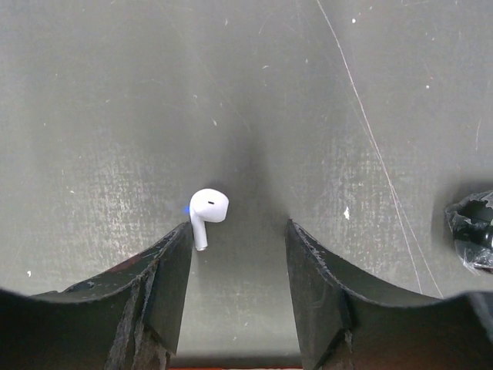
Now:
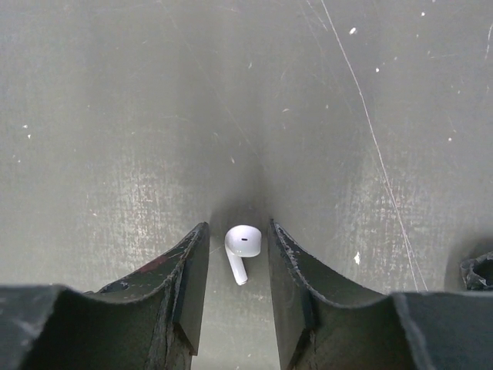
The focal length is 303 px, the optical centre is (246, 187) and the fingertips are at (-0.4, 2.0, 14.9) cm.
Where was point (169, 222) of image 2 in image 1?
[152, 193]
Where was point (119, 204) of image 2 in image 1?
[98, 178]
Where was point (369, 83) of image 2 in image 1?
[346, 34]
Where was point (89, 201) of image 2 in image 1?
[65, 178]
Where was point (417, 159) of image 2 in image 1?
[397, 109]
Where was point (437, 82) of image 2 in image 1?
[412, 29]
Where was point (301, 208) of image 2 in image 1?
[288, 167]
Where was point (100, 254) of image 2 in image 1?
[81, 234]
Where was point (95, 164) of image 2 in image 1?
[68, 137]
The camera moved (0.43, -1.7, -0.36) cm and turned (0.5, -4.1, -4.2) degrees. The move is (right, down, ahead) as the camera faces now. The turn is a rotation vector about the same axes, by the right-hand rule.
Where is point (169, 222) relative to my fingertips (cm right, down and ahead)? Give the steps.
In image 1: (152, 193)
Lens distortion: small
With the camera's turn undone = (152, 193) rotated by (-0.5, 4.1, 4.2) degrees = (175, 190)
Shift in y = 190 - 222 = -32 px
Pixels from centre = 190 - 187 = 3 px
Depth = (focal length · move down - pixels from centre · move ahead) / shift = (303 · (-1.7) - 3 · (-0.36)) / (-32) = (-515.1 - (-1.08)) / (-32) = -514.02 / (-32) = 16.1 cm
Right of the camera = (x - centre x) · depth / focal length = (169 - 246) · 16.1 / 303 = -4.1 cm
Down from the camera = (y - centre y) · depth / focal length = (222 - 187) · 16.1 / 303 = 1.9 cm
From the fingertips = (right, down, depth) - fingertips = (-4.1, 1.9, 16.1) - (-0.4, 2.0, 14.9) = (-3.7, -0.1, 1.2) cm
Would closing now pinch that exact spot? maybe
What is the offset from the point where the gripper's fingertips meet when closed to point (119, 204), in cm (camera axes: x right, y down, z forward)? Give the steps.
In image 1: (98, 178)
Lens distortion: small
With the camera's turn undone = (98, 178) rotated by (-0.5, 4.1, 4.2) degrees = (125, 171)
Shift in y = 171 - 204 = -33 px
Pixels from centre = 171 - 187 = -16 px
Depth = (focal length · move down - pixels from centre · move ahead) / shift = (303 · (-1.7) - (-16) · (-0.36)) / (-33) = (-515.1 - 5.76) / (-33) = -520.86 / (-33) = 15.8 cm
Right of the camera = (x - centre x) · depth / focal length = (119 - 246) · 15.8 / 303 = -6.6 cm
Down from the camera = (y - centre y) · depth / focal length = (204 - 187) · 15.8 / 303 = 0.9 cm
From the fingertips = (right, down, depth) - fingertips = (-6.6, 0.9, 15.8) - (-0.4, 2.0, 14.9) = (-6.2, -1.1, 0.9) cm
Would closing now pinch that exact spot? no
